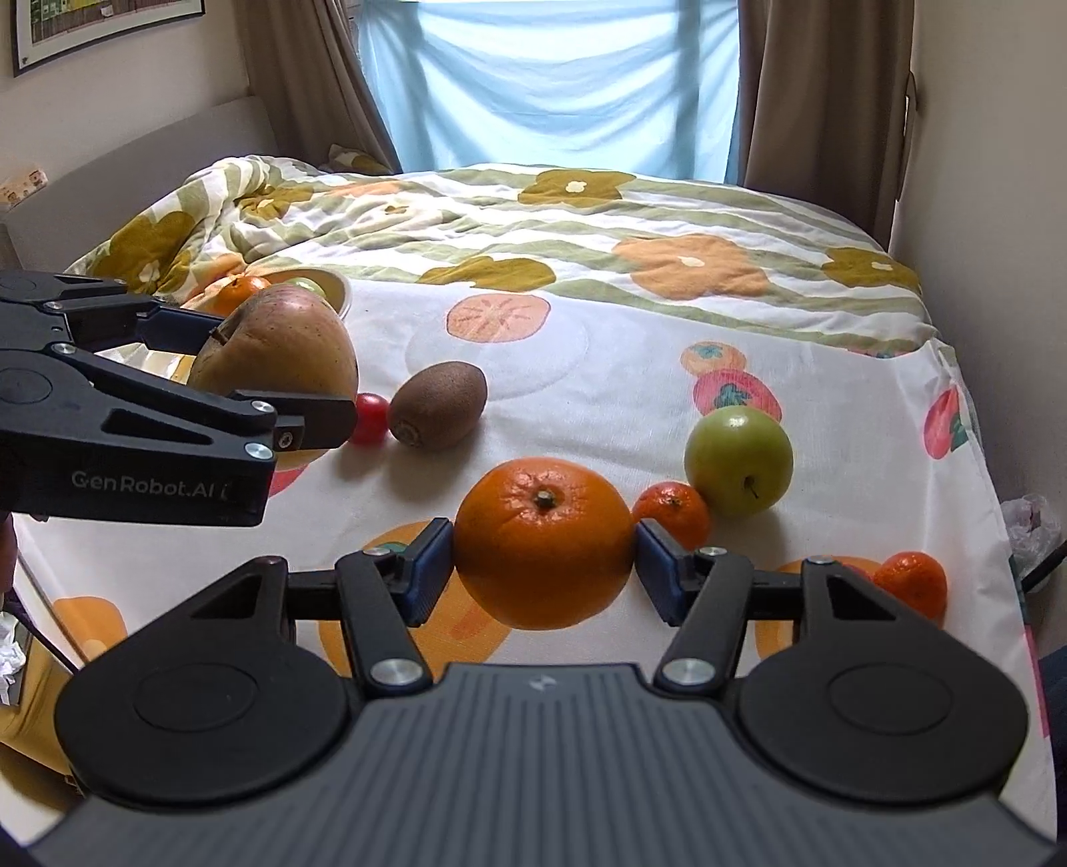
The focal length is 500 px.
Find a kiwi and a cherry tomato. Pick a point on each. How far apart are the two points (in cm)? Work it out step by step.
Kiwi: at (439, 402), depth ~ 26.3 cm
Cherry tomato: at (370, 416), depth ~ 27.6 cm
Difference across the image ~ 4.4 cm
Depth difference = 27.6 - 26.3 = 1.3 cm
Total distance = sqrt(difference across the image**2 + depth difference**2) = sqrt(4.4**2 + 1.3**2) = 4.6 cm
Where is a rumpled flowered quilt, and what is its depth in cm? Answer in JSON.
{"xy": [599, 219], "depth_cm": 100.7}
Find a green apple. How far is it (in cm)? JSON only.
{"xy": [739, 459], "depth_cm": 21.2}
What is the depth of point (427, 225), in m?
1.060
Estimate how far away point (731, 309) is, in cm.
73.2
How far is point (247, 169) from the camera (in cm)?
104.4
